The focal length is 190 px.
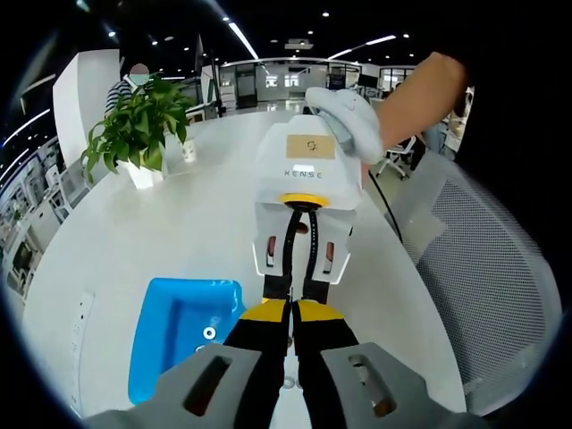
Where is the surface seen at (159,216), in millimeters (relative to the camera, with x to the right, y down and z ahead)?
(-298, 4, 360)

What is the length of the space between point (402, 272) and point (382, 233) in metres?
0.084

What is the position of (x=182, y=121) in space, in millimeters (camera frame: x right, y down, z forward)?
(-296, -261, 417)

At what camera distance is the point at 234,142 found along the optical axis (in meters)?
0.744

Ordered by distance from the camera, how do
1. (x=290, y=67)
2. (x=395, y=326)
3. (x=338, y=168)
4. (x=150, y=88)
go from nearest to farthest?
(x=338, y=168) → (x=395, y=326) → (x=150, y=88) → (x=290, y=67)

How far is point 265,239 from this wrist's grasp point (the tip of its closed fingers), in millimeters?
62

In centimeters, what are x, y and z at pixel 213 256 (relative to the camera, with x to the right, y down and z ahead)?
(-12.0, 6.6, 27.5)

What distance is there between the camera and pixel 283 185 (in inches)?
3.77

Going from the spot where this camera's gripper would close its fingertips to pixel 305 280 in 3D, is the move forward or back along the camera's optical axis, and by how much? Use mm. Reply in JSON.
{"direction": "forward", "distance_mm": 36}

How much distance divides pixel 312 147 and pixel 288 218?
0.077 meters

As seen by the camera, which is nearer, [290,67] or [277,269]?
[277,269]

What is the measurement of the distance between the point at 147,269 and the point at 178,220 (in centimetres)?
13.1

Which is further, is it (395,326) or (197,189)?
(197,189)

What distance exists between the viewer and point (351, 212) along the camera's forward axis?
0.150 metres

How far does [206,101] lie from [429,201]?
1.856 m

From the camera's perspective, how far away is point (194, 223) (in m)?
0.339

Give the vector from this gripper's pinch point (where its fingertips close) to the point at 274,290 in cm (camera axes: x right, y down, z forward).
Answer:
(-1.6, 0.6, 3.7)

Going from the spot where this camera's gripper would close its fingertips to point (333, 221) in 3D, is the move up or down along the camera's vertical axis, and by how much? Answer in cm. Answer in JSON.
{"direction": "up", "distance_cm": 5.4}

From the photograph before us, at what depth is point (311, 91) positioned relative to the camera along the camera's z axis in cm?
9.8

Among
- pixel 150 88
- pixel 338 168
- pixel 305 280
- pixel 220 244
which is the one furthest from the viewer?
pixel 150 88

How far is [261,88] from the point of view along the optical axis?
189.86 inches

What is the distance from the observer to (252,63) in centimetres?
426.6

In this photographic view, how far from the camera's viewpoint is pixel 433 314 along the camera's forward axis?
17.5cm

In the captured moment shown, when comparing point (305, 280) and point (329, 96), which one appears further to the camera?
point (305, 280)

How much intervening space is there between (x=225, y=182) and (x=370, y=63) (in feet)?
21.713

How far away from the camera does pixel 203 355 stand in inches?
1.84

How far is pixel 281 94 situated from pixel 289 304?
6156 millimetres
